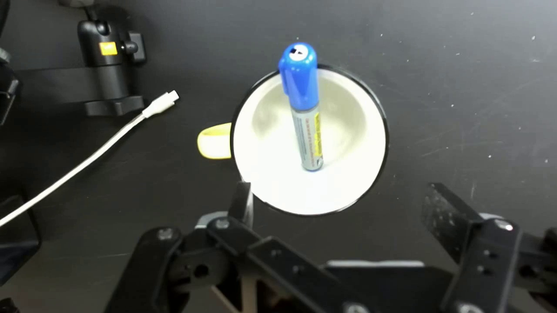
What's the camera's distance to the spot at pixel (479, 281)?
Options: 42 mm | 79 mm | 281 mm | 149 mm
79 mm

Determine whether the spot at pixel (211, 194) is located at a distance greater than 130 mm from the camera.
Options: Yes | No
Yes

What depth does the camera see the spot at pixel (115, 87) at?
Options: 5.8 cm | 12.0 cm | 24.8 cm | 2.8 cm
24.8 cm

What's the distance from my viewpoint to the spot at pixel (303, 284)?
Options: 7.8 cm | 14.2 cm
7.8 cm

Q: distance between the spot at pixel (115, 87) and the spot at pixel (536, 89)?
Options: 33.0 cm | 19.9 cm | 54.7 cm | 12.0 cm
33.0 cm

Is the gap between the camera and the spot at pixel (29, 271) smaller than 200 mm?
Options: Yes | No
No

